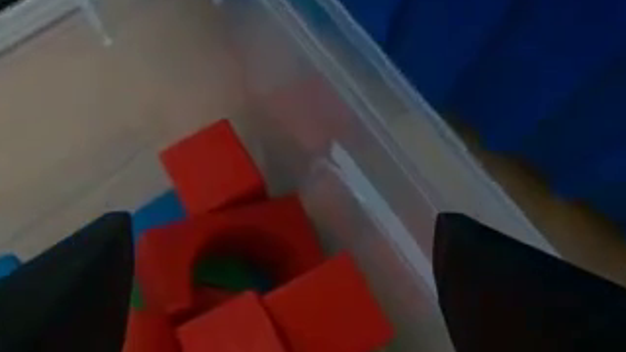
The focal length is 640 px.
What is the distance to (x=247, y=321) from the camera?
193mm

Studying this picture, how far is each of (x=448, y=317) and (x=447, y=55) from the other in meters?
0.149

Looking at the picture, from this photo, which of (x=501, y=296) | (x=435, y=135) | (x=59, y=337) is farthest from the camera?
(x=435, y=135)

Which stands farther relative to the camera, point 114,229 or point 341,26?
point 341,26

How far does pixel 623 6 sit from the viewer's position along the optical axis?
0.164 metres

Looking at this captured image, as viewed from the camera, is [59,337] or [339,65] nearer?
[59,337]

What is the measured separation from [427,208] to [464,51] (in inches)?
3.97

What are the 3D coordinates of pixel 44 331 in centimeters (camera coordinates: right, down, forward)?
(-2.9, 1.7, 6.5)

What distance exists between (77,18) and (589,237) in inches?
9.02

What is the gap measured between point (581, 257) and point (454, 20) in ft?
0.418

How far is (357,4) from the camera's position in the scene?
239 millimetres

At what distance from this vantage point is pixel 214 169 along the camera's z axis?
0.228m

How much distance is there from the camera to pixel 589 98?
0.208m

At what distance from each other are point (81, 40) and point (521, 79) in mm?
144

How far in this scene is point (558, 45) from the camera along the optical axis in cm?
19.4

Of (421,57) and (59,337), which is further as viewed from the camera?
(421,57)

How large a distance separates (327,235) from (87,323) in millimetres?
145

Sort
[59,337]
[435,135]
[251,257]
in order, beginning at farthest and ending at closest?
[251,257] → [435,135] → [59,337]

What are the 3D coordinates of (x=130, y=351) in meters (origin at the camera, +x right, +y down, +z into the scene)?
(-0.055, 0.053, 0.188)

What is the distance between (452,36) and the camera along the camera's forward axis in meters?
0.223

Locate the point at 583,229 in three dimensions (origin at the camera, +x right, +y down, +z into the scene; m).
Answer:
(0.113, 0.022, 0.286)

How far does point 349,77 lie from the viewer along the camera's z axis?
14.9 centimetres

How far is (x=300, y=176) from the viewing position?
8.61 inches
